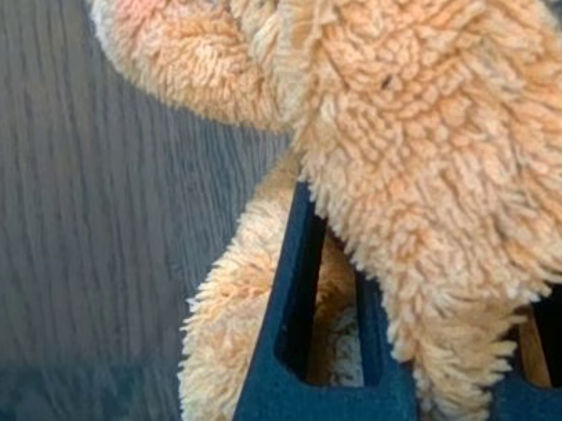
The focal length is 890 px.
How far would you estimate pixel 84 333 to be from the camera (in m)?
0.519

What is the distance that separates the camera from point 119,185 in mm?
470

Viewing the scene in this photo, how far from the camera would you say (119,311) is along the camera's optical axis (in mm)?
510

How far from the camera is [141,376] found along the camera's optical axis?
533 mm

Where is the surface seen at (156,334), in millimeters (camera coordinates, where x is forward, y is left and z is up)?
(517, 70, -69)

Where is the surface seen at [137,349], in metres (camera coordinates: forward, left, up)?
(0.523, 0.082, -0.078)

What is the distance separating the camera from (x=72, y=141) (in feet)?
1.503

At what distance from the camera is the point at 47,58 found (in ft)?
1.433

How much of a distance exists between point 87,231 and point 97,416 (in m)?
0.129

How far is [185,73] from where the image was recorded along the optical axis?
15.4cm

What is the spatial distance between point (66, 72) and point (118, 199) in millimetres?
74

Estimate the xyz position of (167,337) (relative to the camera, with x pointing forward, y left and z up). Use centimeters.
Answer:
(51.9, 6.4, -7.1)

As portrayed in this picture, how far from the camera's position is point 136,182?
46.9 cm

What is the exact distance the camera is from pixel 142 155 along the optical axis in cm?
46.1
